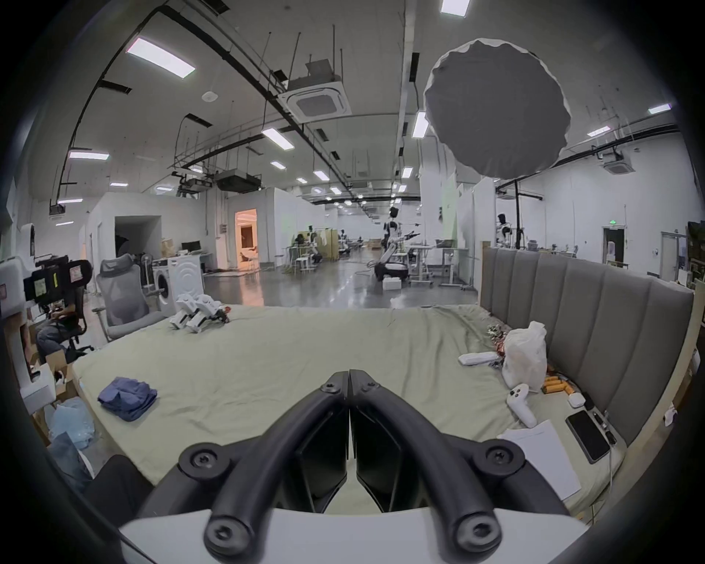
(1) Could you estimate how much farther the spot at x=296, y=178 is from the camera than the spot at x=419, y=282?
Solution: about 312 cm
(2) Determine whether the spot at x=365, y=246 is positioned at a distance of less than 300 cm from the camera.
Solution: no
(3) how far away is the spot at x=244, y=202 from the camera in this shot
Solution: about 685 cm
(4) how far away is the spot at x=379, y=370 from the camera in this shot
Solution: about 61 cm
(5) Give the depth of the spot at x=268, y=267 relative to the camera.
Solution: about 702 cm
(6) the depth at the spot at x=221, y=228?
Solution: about 673 cm
